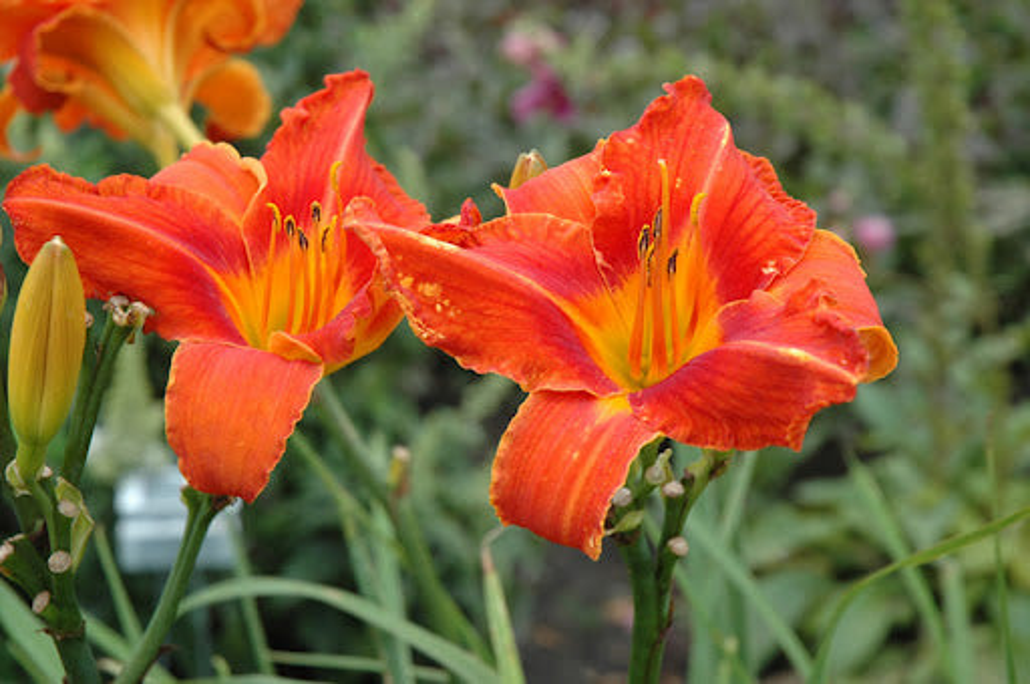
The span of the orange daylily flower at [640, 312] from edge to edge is 10.3 cm.
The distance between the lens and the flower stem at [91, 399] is 39.4 cm.
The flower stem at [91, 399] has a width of 0.6 cm.
